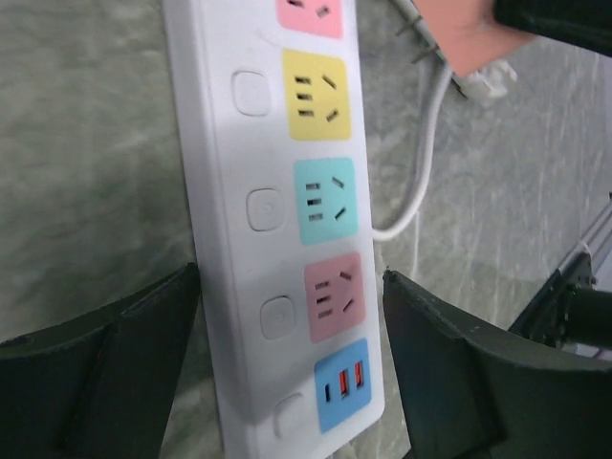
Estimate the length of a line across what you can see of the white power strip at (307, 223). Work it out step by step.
Physical size ≈ 7.7 cm
Edges: (194, 232), (370, 219)
Size in the image = √((370 - 194)² + (232 - 219)²) = 176 px
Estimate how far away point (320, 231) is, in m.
0.155
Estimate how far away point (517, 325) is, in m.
0.360
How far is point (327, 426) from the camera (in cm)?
16.2
